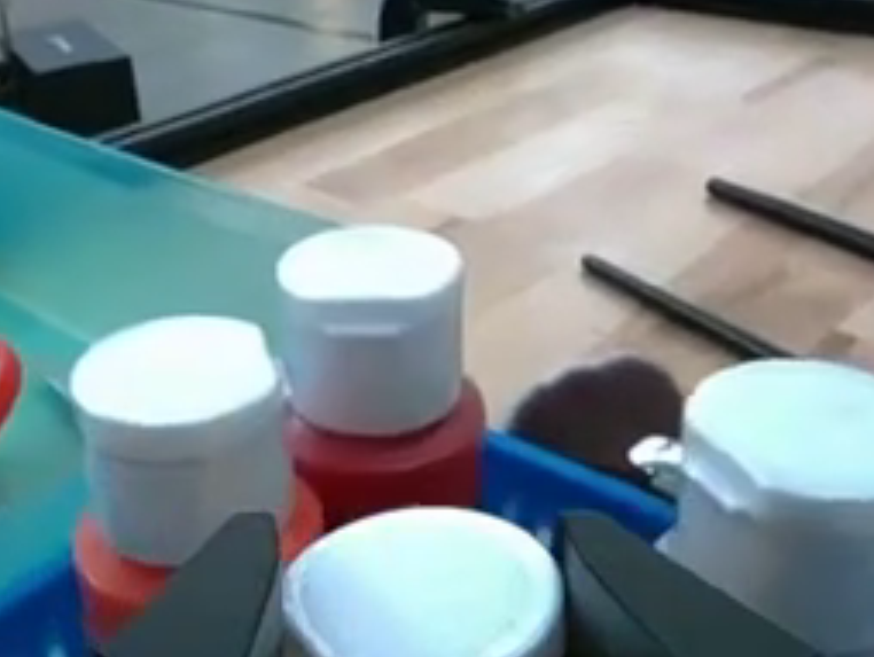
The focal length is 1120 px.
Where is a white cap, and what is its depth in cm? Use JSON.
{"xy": [366, 273], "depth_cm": 15.6}
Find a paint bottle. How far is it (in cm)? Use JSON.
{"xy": [383, 393], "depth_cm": 15.5}
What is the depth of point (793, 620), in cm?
11.5
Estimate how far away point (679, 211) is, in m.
0.418
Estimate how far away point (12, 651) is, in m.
0.172
